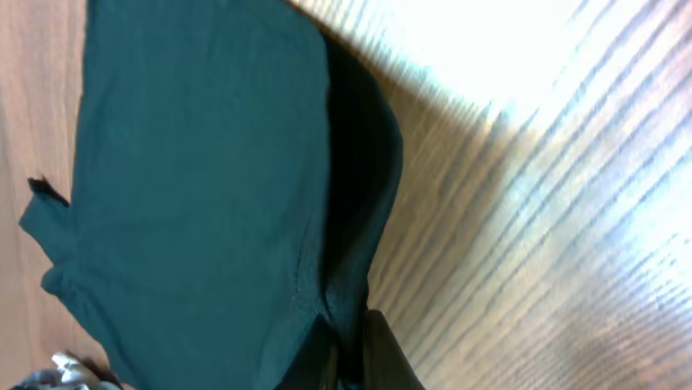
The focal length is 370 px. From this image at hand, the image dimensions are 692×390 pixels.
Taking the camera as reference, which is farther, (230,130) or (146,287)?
(146,287)

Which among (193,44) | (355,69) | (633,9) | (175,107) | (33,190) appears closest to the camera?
(633,9)

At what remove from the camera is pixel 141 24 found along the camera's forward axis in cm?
29.1

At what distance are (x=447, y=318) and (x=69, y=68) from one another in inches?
17.04

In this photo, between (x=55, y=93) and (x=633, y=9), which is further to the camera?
(x=55, y=93)

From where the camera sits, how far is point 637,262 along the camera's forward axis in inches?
6.97

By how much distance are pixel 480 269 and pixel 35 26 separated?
49.0 cm

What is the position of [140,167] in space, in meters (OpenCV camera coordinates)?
(-0.201, -0.026, 0.358)

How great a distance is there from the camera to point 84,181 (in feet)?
1.393

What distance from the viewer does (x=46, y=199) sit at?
1.625ft

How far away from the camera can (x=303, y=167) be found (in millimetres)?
245

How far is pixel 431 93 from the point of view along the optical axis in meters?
0.201

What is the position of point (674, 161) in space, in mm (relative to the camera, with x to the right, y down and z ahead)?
(144, -15, 158)

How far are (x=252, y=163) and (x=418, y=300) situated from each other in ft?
0.505

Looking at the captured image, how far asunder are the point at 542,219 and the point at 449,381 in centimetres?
14.0

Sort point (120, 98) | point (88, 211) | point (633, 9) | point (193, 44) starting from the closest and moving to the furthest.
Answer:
point (633, 9) → point (193, 44) → point (120, 98) → point (88, 211)

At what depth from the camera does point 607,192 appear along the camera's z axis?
17.4cm

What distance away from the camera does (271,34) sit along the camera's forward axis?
23.2cm

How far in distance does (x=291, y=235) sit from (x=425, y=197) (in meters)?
0.103

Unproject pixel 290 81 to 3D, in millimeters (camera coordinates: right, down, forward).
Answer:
(-35, -71, 232)

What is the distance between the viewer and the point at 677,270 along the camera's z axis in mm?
170

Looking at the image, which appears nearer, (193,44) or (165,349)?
(193,44)

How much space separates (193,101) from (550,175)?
25.3 centimetres
